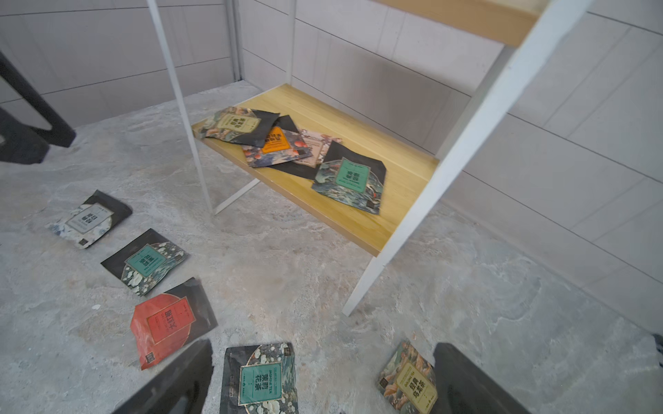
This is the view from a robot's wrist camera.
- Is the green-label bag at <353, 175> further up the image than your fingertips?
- yes
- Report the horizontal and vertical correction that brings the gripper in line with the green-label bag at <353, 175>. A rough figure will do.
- right: 36 mm and up: 6 mm
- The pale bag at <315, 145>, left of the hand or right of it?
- left
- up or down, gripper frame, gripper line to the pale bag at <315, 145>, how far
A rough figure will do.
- up: 30 mm
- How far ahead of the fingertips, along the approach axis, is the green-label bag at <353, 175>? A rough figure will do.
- 216 mm
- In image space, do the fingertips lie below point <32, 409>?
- no
